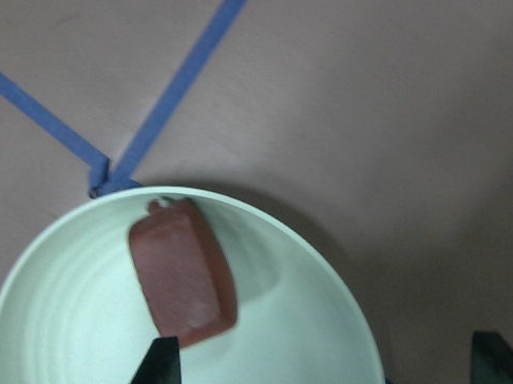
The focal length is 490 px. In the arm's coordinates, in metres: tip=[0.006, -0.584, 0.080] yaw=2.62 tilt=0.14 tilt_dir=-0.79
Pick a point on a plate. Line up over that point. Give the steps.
Plate: pixel (72, 333)
Spot straight below the gripper: (330, 289)
Offset right in the image ≈ -0.133 m
Offset up in the image ≈ -0.030 m
Image right, in the arm's axes = (cos(yaw), sin(yaw)) = (cos(2.62), sin(2.62)) = (-0.867, 0.498)
Image up, in the arm's axes = (-sin(yaw), cos(yaw)) = (-0.498, -0.867)
Move = offset right × image right + offset up × image up = -0.133 × (-0.867, 0.498) + (-0.030) × (-0.498, -0.867) = (0.130, -0.040) m
Goal = tip + move = (0.006, -0.584) + (0.130, -0.040) = (0.136, -0.624) m
Length of the move = √(0.130² + (-0.040)²) = 0.136 m
Lined up before the move (within 0.02 m)? 0.136 ≥ 0.02, so no
